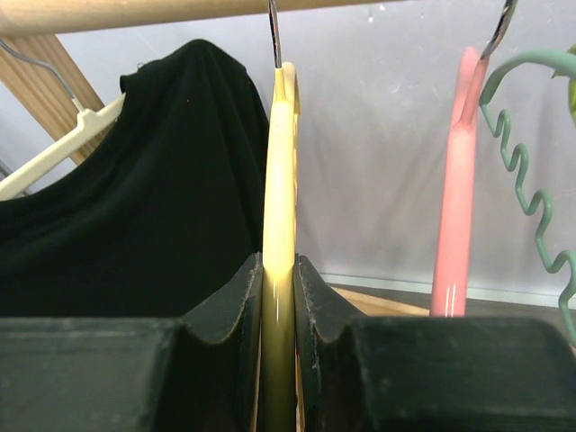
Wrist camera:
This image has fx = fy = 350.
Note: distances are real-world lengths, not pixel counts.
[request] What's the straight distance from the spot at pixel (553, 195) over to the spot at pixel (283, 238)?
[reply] 473 mm.
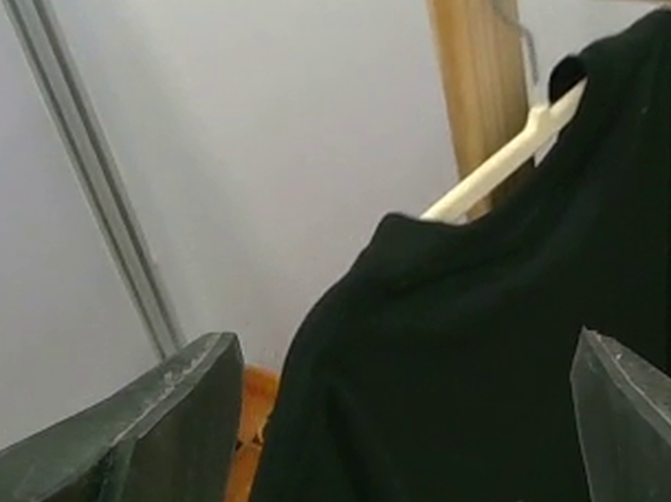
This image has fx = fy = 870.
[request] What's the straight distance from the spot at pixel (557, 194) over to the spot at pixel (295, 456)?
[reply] 180 mm.
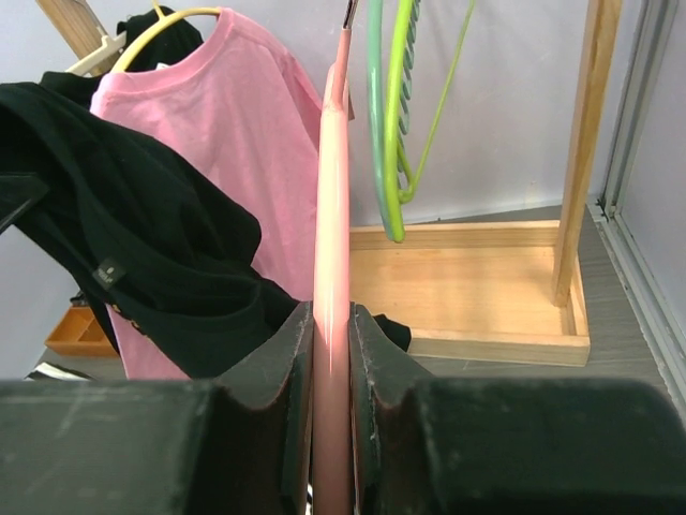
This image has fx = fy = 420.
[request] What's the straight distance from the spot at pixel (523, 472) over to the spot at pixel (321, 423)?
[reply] 86 mm.
